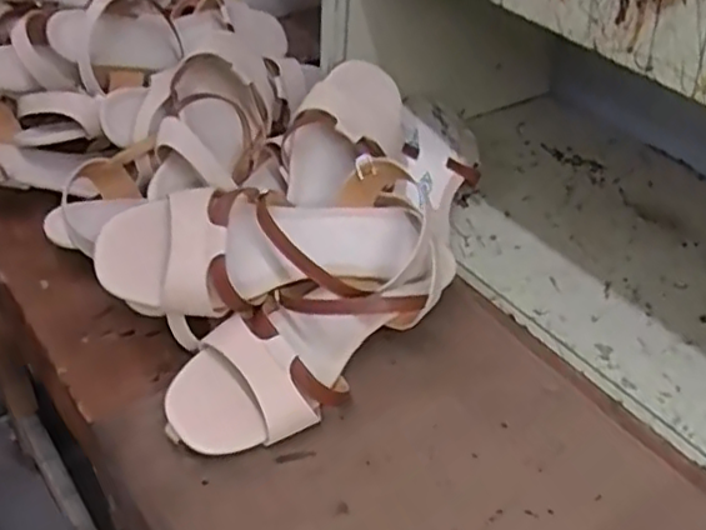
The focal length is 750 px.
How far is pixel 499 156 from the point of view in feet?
2.455

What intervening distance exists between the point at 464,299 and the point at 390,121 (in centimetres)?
15.6

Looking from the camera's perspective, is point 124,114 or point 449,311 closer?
point 449,311

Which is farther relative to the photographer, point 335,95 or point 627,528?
point 335,95

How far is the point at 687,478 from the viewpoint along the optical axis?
1.545 ft

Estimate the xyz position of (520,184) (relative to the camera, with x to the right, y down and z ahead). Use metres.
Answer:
(0.158, -0.076, 0.709)

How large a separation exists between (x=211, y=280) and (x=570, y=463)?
10.16 inches

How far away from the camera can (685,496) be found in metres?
0.462

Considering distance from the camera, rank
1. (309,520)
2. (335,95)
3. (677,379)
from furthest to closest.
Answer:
(335,95)
(677,379)
(309,520)

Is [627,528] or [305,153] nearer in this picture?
[627,528]

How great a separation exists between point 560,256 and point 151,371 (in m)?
0.338

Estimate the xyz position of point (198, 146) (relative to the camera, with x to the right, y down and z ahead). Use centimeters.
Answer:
(-12.1, -9.2, 58.3)

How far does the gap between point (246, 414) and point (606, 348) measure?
263 millimetres

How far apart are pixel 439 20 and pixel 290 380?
38.5cm

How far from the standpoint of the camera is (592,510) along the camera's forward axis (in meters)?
0.452

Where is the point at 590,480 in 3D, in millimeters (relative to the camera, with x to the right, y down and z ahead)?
(148, 134, 467)

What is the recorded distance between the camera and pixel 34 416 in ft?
3.808

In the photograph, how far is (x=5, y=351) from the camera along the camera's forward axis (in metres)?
1.144

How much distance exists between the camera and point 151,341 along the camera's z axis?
53.3 cm

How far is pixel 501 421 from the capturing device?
0.494 meters

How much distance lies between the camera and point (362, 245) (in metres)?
0.534

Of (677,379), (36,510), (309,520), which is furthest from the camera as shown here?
(36,510)
